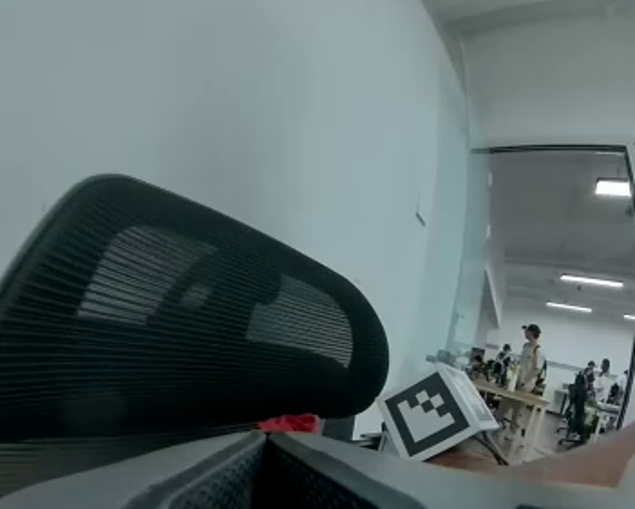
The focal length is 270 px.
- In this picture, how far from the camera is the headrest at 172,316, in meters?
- About 0.148 meters from the camera.
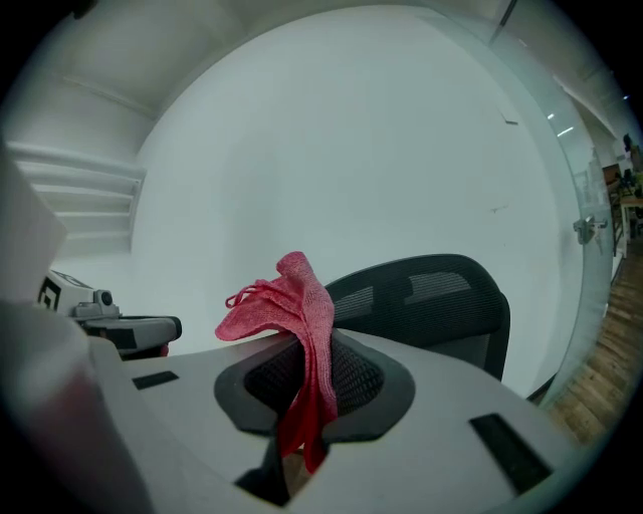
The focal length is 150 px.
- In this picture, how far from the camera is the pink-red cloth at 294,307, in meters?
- About 0.101 meters from the camera.
